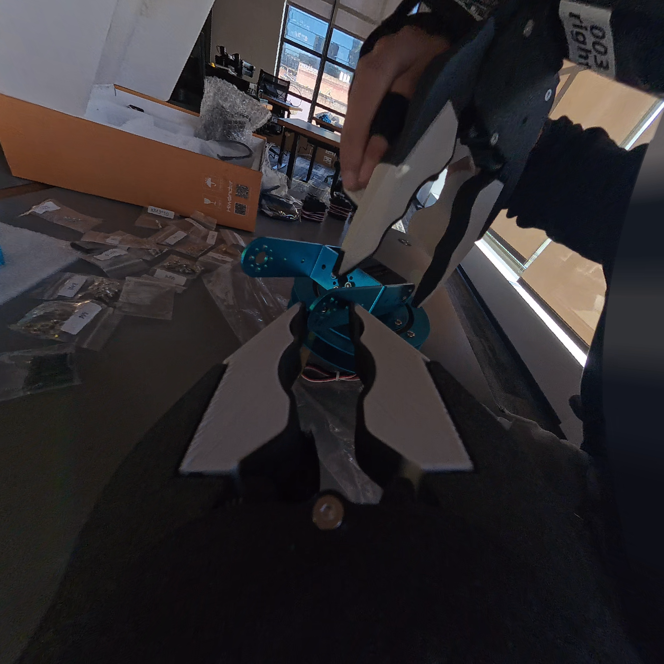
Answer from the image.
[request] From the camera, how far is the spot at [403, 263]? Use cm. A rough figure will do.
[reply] Roughly 55cm
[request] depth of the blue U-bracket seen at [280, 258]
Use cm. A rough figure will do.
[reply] Roughly 17cm
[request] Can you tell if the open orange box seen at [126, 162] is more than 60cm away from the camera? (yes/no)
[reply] No
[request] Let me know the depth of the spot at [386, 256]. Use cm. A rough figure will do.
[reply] Roughly 55cm
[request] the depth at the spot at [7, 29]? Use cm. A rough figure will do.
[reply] Roughly 27cm
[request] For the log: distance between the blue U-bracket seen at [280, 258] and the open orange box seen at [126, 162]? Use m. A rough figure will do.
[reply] Roughly 0.33m
